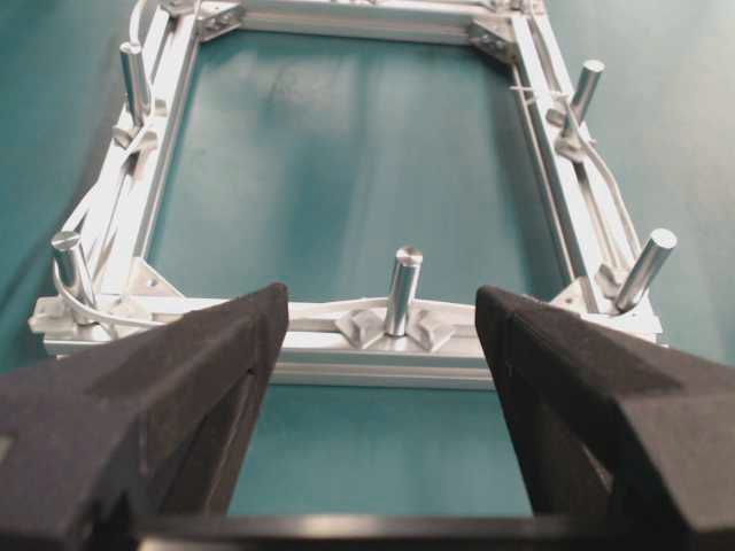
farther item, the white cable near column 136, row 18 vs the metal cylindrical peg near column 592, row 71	white cable
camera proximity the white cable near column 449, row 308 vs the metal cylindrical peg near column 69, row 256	metal cylindrical peg
